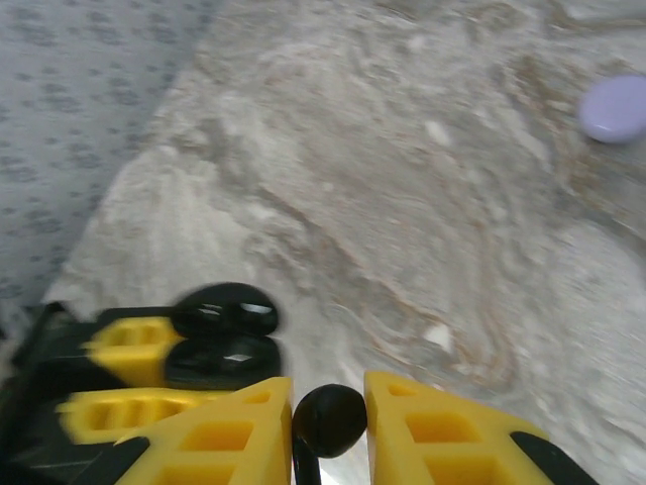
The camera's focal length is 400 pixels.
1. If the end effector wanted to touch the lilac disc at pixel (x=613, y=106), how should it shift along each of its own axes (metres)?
Right by 0.201m, up by 0.042m, forward by 0.216m
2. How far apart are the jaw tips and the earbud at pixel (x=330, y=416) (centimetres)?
0.8cm
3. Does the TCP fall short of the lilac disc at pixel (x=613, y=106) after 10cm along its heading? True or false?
True
